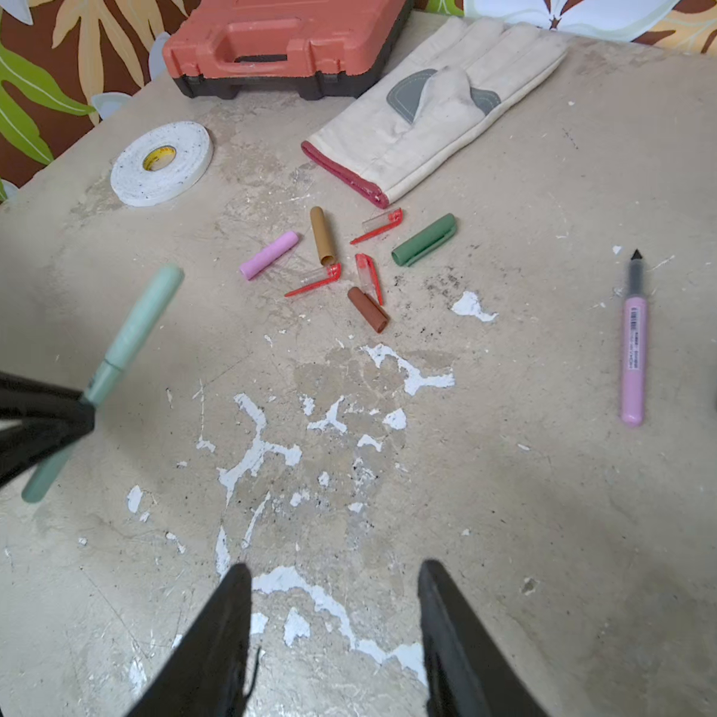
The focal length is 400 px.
**Quick one: lateral offset from the jaws to the loose pen caps at [322, 238]?**
Something like 1 cm to the left.

**To center the gripper's aim on the loose pen caps at [322, 238], which vertical direction in the camera picture?**
The gripper should go up.

**how far forward must the claw go to be level with the loose pen caps at [322, 238]**
Around 28 cm to go.

